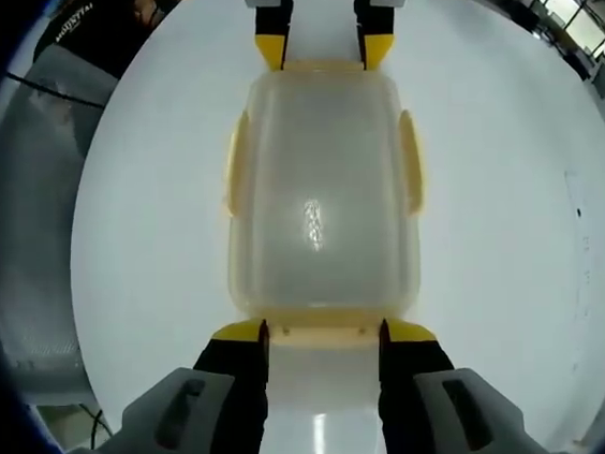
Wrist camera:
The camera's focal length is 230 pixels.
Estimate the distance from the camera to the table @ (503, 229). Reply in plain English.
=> Depth: 0.120 m.
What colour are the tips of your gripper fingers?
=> Yellow
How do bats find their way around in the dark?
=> Many bats use echolocation, making high-pitched calls and listening for the echoes.
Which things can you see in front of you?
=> A plastic container with clips, a white table, gripper fingers, a grey object at the left and a cable
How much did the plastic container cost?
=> I can't tell from the photo.
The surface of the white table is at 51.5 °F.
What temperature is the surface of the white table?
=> 51.5 °F
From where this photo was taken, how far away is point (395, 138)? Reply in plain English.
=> Roughly 0.129 m from the viewpoint.
